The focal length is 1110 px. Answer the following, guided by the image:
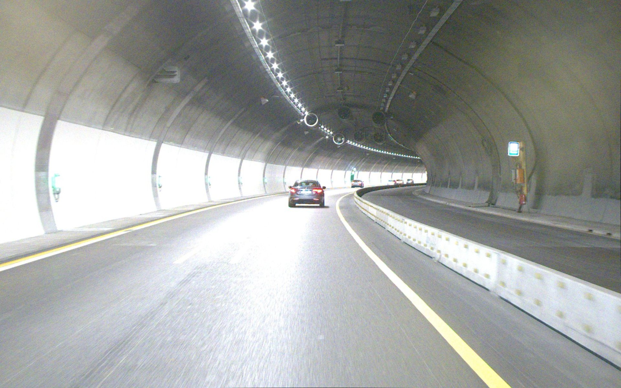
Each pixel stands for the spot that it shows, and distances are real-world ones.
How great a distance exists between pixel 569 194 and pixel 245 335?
3470 centimetres

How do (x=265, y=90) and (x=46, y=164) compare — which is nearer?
(x=46, y=164)

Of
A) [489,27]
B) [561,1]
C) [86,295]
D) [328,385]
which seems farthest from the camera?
[489,27]

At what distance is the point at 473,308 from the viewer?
506 inches

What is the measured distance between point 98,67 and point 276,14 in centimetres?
1304

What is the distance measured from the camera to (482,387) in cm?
796

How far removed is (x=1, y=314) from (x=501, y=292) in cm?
623

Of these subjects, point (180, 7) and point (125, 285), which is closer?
point (125, 285)

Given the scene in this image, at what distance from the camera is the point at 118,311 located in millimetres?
12462

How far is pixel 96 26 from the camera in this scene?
2677 centimetres

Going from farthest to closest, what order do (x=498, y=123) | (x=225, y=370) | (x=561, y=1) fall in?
(x=498, y=123) → (x=561, y=1) → (x=225, y=370)

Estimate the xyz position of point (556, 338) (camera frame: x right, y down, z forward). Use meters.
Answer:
(2.35, 1.40, 10.52)

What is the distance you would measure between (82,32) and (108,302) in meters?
14.0

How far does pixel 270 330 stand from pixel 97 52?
63.2 feet

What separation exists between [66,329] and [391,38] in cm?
4192

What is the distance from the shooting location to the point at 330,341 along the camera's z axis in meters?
10.2

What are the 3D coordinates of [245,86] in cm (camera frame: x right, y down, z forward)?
(-332, -538, 5787)

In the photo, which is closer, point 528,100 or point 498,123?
point 528,100

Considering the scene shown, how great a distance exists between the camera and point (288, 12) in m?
42.1

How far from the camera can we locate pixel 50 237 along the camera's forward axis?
26405mm

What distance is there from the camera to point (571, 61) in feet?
119

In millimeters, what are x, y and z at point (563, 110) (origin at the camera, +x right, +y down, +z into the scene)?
(9690, -3001, 42168)

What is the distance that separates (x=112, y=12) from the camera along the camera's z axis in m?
27.0
